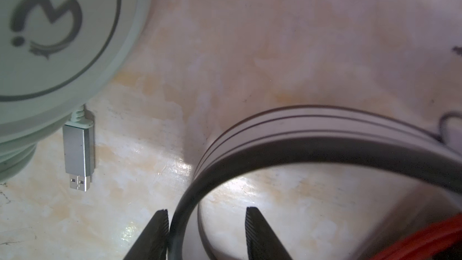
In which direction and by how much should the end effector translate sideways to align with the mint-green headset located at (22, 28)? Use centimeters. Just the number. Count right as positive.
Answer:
-4.4
